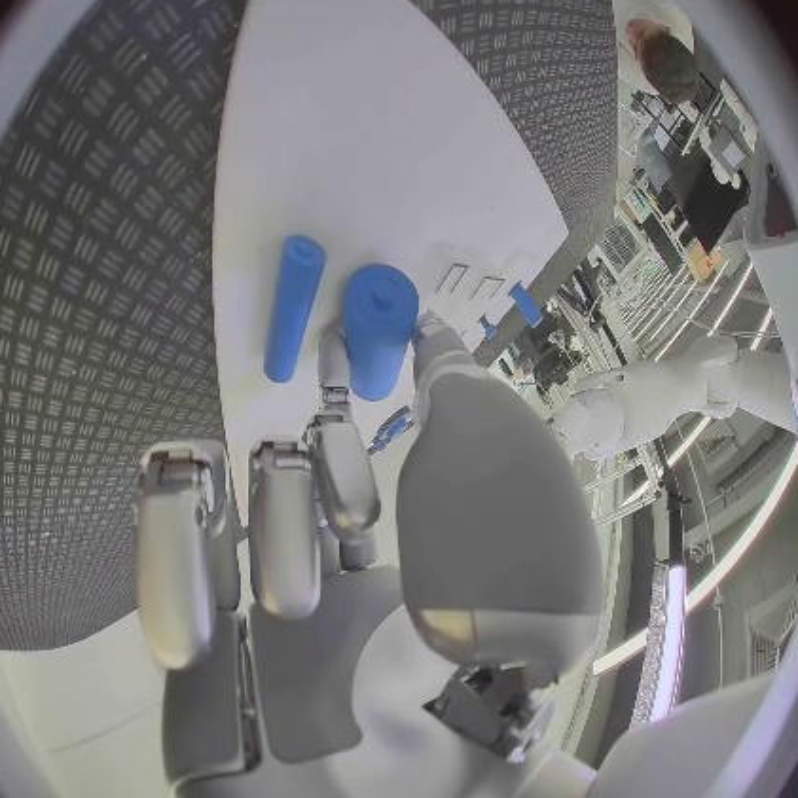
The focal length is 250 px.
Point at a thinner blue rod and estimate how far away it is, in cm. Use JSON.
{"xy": [296, 306], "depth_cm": 7.9}
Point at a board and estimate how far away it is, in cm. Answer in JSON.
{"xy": [372, 135], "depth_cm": 6.2}
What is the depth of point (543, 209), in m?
0.165
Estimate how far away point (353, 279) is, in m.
0.104
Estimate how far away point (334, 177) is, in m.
0.067
